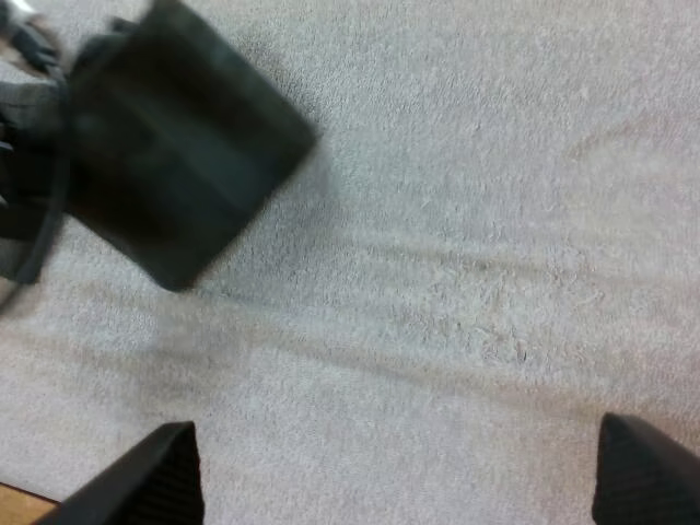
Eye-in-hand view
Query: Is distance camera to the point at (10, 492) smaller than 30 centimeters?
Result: Nope.
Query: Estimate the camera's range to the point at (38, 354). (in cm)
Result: Approximately 49.7 centimeters.
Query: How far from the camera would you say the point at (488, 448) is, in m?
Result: Approximately 0.366 meters.
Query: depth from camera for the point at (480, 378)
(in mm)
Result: Approximately 371 millimeters.
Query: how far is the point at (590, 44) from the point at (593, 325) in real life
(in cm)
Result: Approximately 15.7 centimeters.
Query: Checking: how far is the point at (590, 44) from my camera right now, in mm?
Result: Approximately 374 millimeters.
